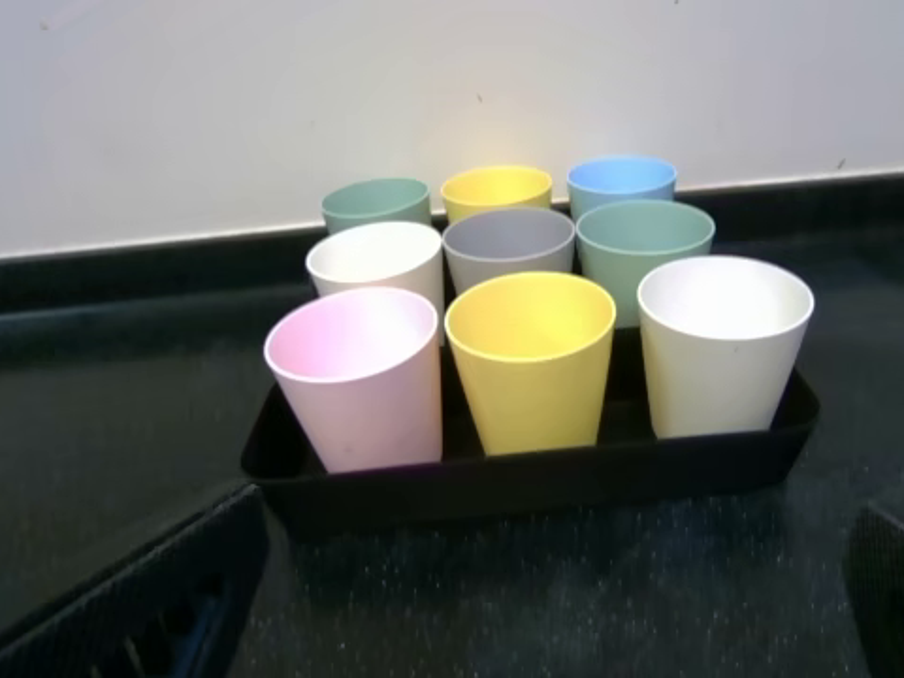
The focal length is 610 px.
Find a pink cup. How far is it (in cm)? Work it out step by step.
Location: (351, 347)
Opposite edges: (346, 291), (366, 467)
Span in the image = √((366 − 346)² + (467 − 291)²) = 177 px
Real span ≈ 8.0 cm
Distance = focal length × real span / span in the image = 610 × 8.0 / 177 = 27.6 cm
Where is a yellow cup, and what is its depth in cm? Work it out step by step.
Location: (530, 321)
Opposite edges: (525, 274), (544, 448)
Span in the image = √((544 − 525)² + (448 − 274)²) = 175 px
Real span ≈ 8.3 cm
Distance = focal length × real span / span in the image = 610 × 8.3 / 175 = 28.9 cm
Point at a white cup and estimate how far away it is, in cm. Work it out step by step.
Location: (727, 304)
Opposite edges: (721, 257), (736, 431)
Span in the image = √((736 − 721)² + (431 − 257)²) = 175 px
Real span ≈ 8.3 cm
Distance = focal length × real span / span in the image = 610 × 8.3 / 175 = 28.9 cm
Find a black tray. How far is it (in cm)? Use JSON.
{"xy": [639, 468], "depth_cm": 27.1}
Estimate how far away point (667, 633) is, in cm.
23.2
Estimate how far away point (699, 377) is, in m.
0.257
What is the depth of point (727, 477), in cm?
28.1
